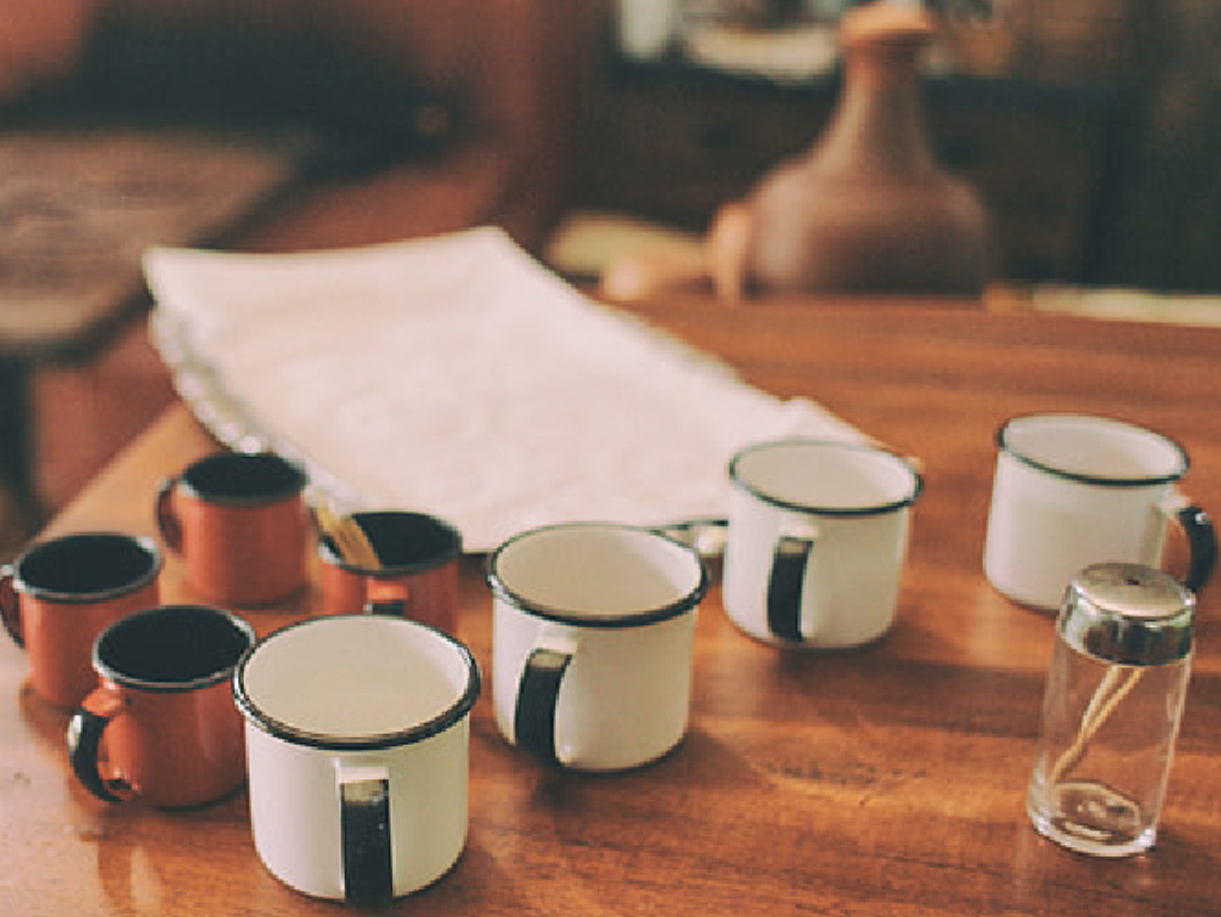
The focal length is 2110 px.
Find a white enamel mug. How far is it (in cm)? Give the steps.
Position in the image: (360, 754)
Edges: (356, 615), (360, 905)
Span in the image = sqrt((360 - 356)^2 + (905 - 615)^2) = 290 px
Real span: about 9.4 cm
Depth = focal length * real span / span in the image = 2110 * 9.4 / 290 = 68.4 cm
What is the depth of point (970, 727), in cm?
78.2
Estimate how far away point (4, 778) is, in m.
0.76
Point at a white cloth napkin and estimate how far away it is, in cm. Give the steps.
Position in the image: (457, 384)
Edges: (156, 320), (857, 435)
Span in the image = sqrt((857 - 156)^2 + (435 - 320)^2) = 710 px
Real span: about 35.7 cm
Depth = focal length * real span / span in the image = 2110 * 35.7 / 710 = 106.1 cm
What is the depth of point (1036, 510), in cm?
84.5
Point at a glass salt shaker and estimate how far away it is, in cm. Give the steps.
Position in the image: (1111, 710)
Edges: (1089, 851), (1139, 567)
Span in the image = sqrt((1139 - 1089)^2 + (851 - 567)^2) = 288 px
Real span: about 9.9 cm
Depth = focal length * real span / span in the image = 2110 * 9.9 / 288 = 72.5 cm
